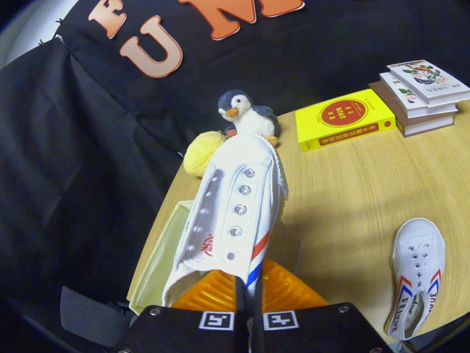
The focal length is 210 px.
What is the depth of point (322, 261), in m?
0.320
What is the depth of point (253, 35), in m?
0.594
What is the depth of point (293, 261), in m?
0.347
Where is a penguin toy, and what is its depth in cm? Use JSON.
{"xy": [251, 117], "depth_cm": 59.9}
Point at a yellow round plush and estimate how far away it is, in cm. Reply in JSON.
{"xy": [200, 150], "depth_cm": 64.4}
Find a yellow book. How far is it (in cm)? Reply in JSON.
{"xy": [352, 115], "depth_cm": 49.0}
